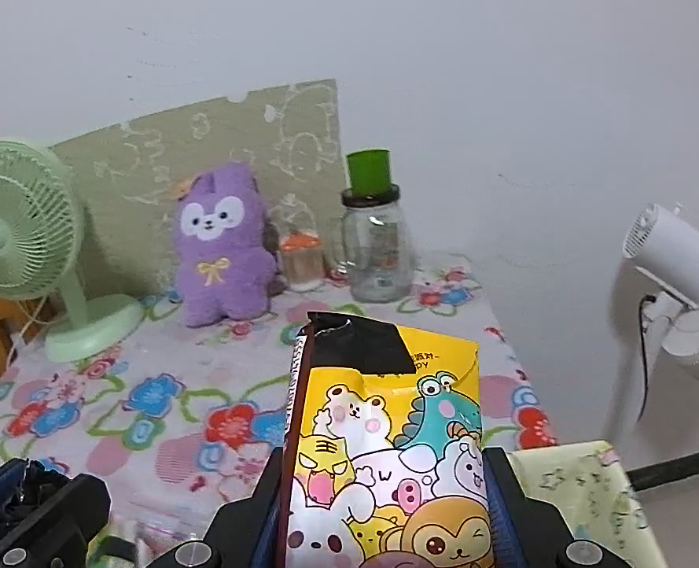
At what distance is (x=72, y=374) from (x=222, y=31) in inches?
19.90

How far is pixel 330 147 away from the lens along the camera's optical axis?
0.68 m

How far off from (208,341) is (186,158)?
282mm

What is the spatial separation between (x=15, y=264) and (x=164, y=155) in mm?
276

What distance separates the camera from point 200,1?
0.58m

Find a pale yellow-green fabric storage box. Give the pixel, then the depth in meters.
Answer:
[596,492], 0.218 meters

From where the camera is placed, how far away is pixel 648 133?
64.5cm

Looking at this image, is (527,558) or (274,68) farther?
(274,68)

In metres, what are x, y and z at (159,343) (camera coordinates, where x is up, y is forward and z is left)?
(-0.073, 0.602, 0.251)

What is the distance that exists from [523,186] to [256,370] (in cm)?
47.1

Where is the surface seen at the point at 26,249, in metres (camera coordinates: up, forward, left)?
(0.052, 0.492, 0.391)

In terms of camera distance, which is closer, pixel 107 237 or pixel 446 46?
pixel 446 46

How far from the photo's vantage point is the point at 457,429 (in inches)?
4.05

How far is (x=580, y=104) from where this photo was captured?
63.5cm

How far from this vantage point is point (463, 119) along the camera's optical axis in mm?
655

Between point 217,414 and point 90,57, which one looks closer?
point 217,414

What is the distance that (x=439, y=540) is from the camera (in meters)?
0.09

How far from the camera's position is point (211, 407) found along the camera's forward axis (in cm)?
46.3
